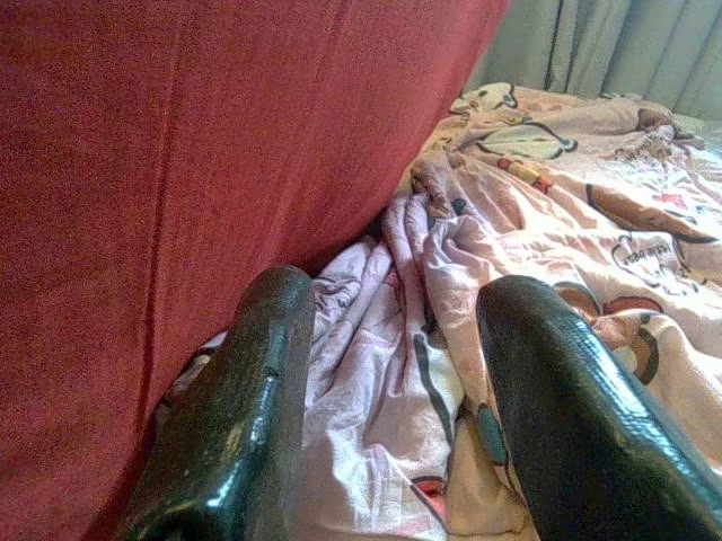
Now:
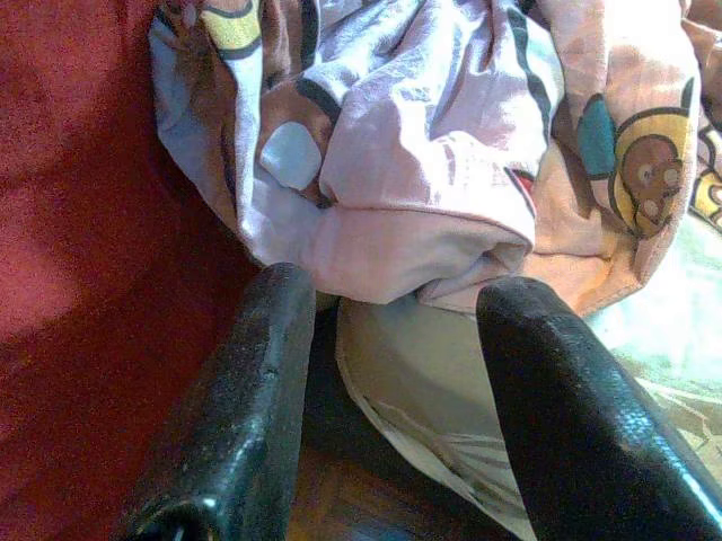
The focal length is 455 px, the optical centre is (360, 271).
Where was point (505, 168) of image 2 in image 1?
[413, 483]
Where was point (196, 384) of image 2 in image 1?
on the gripper
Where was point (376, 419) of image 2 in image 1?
out of view
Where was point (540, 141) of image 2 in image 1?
[445, 446]
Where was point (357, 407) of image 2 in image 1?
out of view
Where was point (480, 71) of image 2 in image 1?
[395, 393]
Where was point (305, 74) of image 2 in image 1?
hidden
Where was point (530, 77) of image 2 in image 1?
[433, 393]
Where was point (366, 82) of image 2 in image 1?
[309, 417]
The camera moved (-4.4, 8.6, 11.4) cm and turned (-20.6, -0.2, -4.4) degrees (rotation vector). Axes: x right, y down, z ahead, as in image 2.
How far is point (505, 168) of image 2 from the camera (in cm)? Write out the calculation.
Same point in image 1: (413, 483)
Lens distortion: small
Without the rotation = (413, 483) rotated by (20.6, 0.2, 4.4) degrees = (401, 309)
Shift in y = 309 - 168 = 141 px
Pixels from centre = 309 - 271 = 38 px
Depth = (focal length · move down - pixels from centre · move ahead) / shift = (455 · 8.6 - 38 · 11.4) / 141 = (3913 - 433.2) / 141 = 3479.8 / 141 = 24.7 cm
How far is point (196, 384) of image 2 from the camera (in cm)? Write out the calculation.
Same point in image 1: it moves with the camera, so can't triangulate
Depth ≈ 6.4 cm
